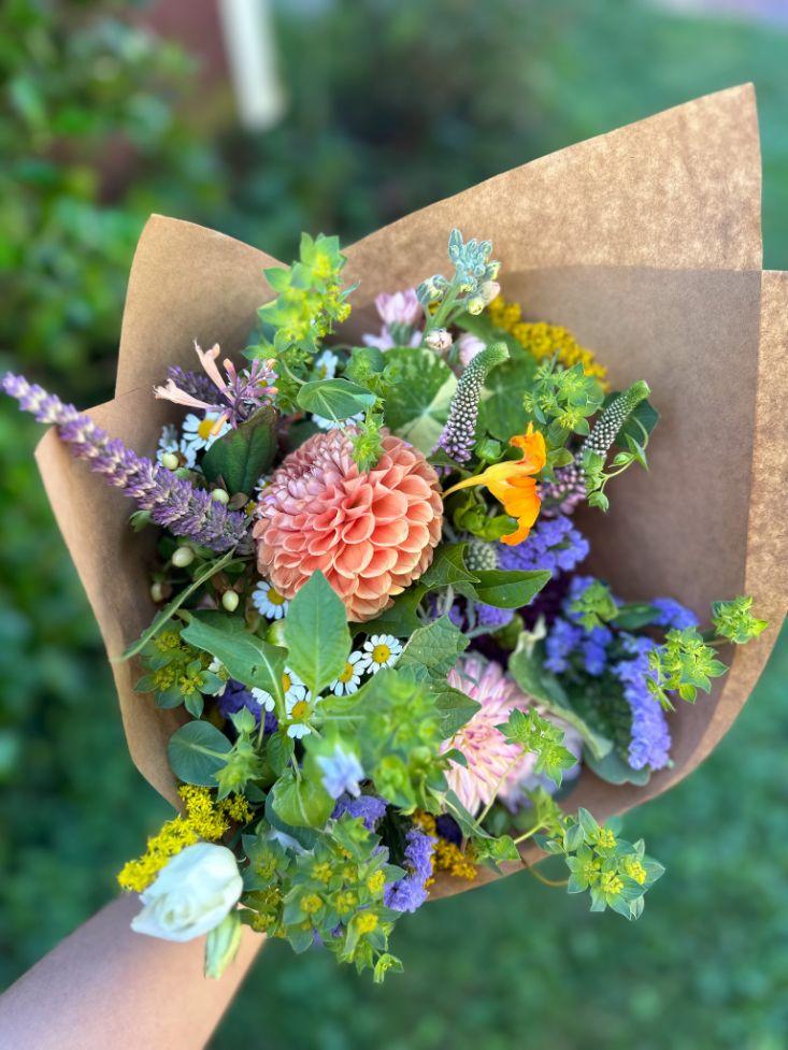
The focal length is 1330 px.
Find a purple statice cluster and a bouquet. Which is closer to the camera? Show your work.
Purple statice cluster: at (643, 707), depth ≈ 61.7 cm
Bouquet: at (397, 581), depth ≈ 55.6 cm
Compare the depths: 55.6 < 61.7
Closer: bouquet
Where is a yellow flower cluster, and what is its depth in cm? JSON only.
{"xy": [184, 833], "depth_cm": 54.1}
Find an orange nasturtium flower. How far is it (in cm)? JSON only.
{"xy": [515, 483], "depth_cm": 55.7}
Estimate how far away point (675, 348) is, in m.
0.618
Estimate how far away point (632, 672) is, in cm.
62.4
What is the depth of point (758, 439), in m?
0.594
